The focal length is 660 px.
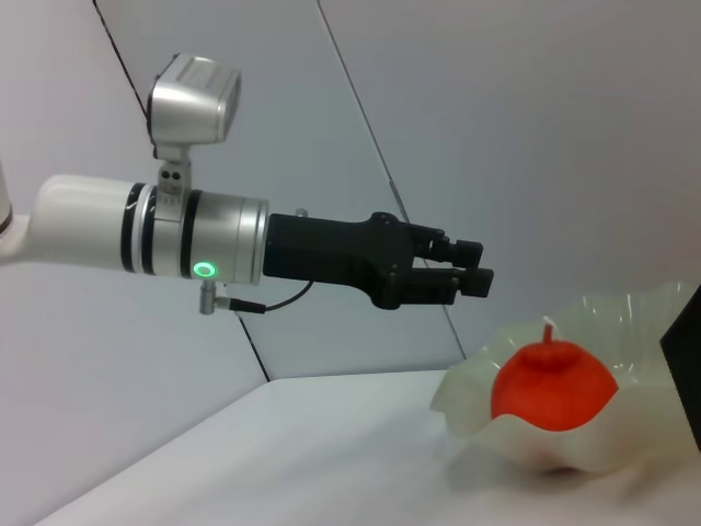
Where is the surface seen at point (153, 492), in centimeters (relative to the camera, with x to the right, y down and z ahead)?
(-21.9, 24.5, 72.0)

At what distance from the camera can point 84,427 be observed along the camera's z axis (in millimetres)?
842

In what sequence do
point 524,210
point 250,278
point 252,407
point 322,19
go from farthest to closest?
1. point 252,407
2. point 322,19
3. point 524,210
4. point 250,278

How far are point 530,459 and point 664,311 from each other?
173mm

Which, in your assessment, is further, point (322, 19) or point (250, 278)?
point (322, 19)

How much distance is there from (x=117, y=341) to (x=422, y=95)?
52.9 centimetres

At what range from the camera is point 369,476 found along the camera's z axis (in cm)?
53.9

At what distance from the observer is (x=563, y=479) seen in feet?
1.378

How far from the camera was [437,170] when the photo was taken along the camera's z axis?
2.084ft

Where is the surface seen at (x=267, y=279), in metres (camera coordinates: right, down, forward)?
(-0.124, 0.021, 0.911)

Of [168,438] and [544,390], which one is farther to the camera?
[168,438]

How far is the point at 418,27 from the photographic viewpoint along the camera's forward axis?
59.0 cm

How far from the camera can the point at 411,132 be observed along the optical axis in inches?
25.17

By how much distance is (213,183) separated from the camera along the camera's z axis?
0.910m

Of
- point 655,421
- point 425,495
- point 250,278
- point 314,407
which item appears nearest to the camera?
point 655,421

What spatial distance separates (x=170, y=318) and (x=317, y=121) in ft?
1.251

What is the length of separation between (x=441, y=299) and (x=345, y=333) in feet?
1.343

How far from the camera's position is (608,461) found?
39.4 cm

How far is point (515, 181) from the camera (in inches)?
22.92

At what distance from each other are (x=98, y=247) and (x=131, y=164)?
0.572 metres

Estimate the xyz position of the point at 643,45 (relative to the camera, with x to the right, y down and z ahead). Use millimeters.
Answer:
(201, -154, 471)

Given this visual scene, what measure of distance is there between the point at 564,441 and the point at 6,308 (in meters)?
0.690
